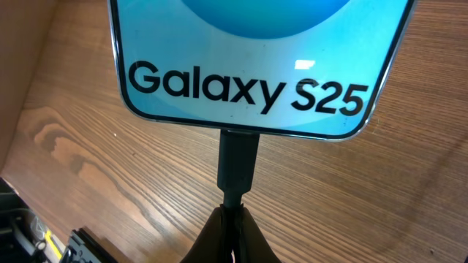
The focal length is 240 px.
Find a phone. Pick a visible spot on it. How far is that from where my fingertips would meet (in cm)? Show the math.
Where the fingertips would meet: pixel (231, 218), depth: about 9.5 cm
Phone: pixel (270, 66), depth: about 5.8 cm
Ahead = object depth - fingertip depth = 5.8 - 9.5 = -3.7 cm
Right of the fingertips: about 1.0 cm
Down from the fingertips: about -5.1 cm
Straight-line distance = sqrt(ahead^2 + right^2 + down^2) = sqrt((-3.7)^2 + 1.0^2 + (-5.1)^2) = 6.4 cm
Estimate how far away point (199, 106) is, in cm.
6.4
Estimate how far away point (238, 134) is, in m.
0.077
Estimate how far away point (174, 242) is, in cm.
37.0
